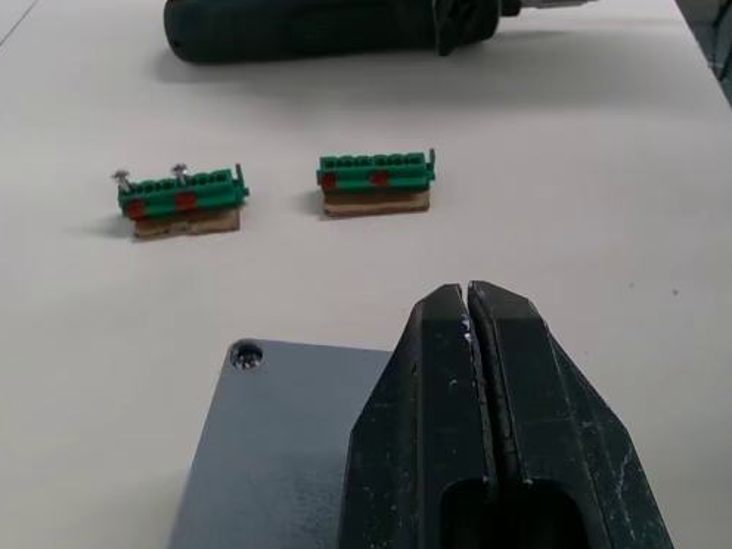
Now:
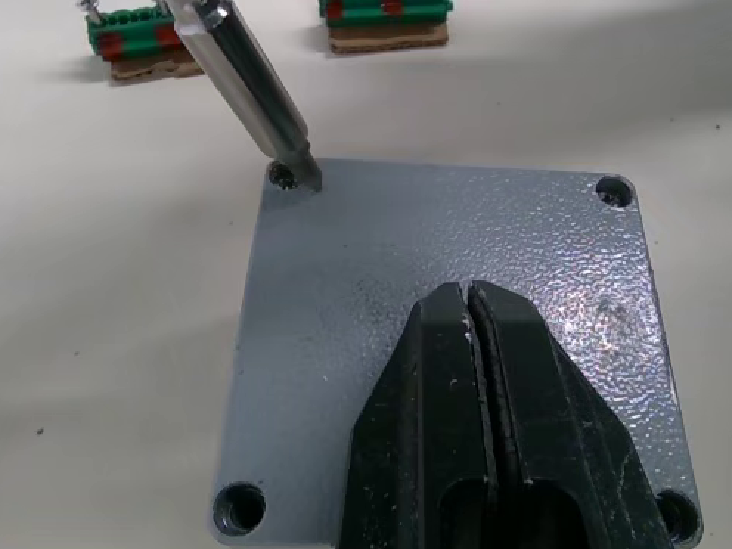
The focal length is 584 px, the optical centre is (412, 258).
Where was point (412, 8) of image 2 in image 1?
[397, 180]
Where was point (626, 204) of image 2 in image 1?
hidden
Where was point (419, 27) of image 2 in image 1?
[404, 195]
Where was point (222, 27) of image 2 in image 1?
moved
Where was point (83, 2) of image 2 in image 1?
[117, 175]
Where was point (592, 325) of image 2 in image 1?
hidden
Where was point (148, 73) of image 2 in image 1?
[165, 231]
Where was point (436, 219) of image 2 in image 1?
hidden
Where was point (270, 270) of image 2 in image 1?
[220, 443]
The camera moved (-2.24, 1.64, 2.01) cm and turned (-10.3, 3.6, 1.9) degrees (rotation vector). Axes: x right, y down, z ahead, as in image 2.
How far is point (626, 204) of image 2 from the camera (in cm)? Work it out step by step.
In image 1: hidden, so can't triangulate
Depth: about 11.4 cm
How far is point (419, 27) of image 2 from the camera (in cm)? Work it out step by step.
In image 1: (404, 195)
Lens distortion: small
Without the rotation = (404, 195) rotated by (10.3, -3.6, -1.9) degrees = (362, 86)
Parallax in y = 86 - 27 = 59 px
Pixels from centre = 86 - 258 = -172 px
Depth = (focal length * move down - pixels from centre * move ahead) / parallax = (584 * 1.64 - (-172) * 2.01) / 59 = (957.76 - (-345.72)) / 59 = 1303.48 / 59 = 22.1 cm
